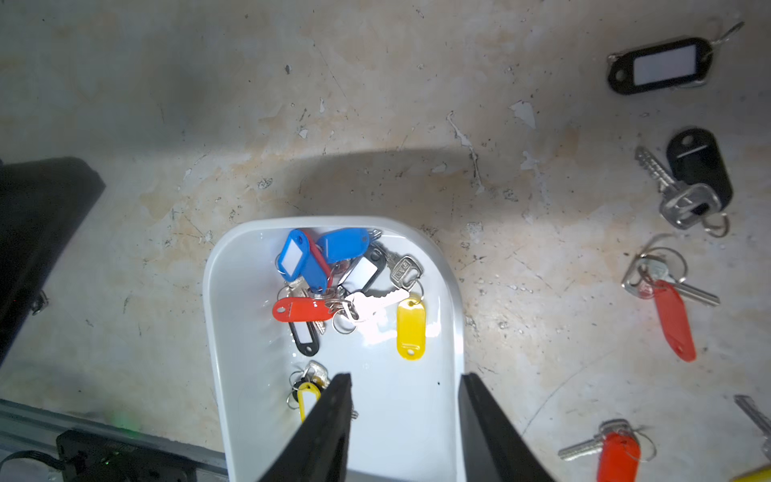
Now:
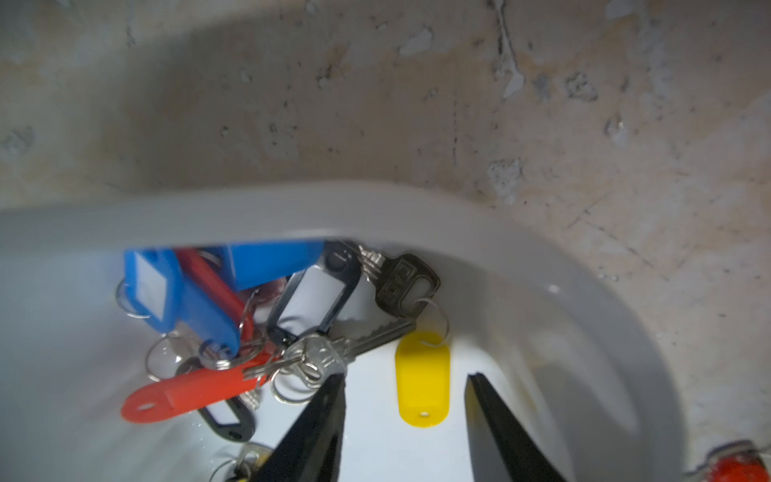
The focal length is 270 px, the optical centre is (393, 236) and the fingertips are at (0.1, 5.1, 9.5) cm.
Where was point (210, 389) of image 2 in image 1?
[308, 310]
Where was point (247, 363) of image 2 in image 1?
[328, 298]
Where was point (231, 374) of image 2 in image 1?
[320, 302]
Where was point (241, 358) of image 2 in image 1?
[325, 295]
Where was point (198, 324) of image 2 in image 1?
[308, 277]
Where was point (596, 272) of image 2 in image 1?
[520, 286]
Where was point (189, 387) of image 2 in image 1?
[300, 305]
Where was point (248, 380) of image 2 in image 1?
[327, 307]
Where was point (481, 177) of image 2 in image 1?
[463, 228]
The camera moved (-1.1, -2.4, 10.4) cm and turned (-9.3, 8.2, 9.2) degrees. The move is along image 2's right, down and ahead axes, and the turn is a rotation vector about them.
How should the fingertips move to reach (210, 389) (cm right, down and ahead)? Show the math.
In image 1: (308, 310)
Lens distortion: small
Without the rotation = (308, 310) rotated by (9.3, -8.2, -9.2) degrees = (277, 283)
Disparity in y = 283 − 389 = -106 px
Pixels from centre = 283 − 236 = 47 px
Depth = (focal length × move down − pixels from centre × move ahead) / disparity = (270 × (-2.4) − 47 × 10.4) / (-106) = (-648 − 488.8) / (-106) = -1136.8 / (-106) = 10.7 cm
Right of the camera ≈ -7.3 cm
Down from the camera ≈ 5.7 cm
Offset = (right, down, depth) − fingertips = (-7.3, 5.7, 10.7) − (0.1, 5.1, 9.5) = (-7.4, 0.6, 1.2) cm
Would the fingertips close on that exact spot? no
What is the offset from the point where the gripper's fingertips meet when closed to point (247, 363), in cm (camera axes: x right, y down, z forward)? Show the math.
In image 1: (328, 298)
Lens distortion: small
Without the rotation = (328, 298) rotated by (9.3, -8.2, -9.2) degrees = (296, 268)
Disparity in y = 268 − 363 = -95 px
Pixels from centre = 268 − 236 = 32 px
Depth = (focal length × move down − pixels from centre × move ahead) / disparity = (270 × (-2.4) − 32 × 10.4) / (-95) = (-648 − 332.8) / (-95) = -980.8 / (-95) = 10.3 cm
Right of the camera ≈ -5.6 cm
Down from the camera ≈ 4.6 cm
Offset = (right, down, depth) − fingertips = (-5.6, 4.6, 10.3) − (0.1, 5.1, 9.5) = (-5.7, -0.5, 0.8) cm
Would the fingertips close on that exact spot? no
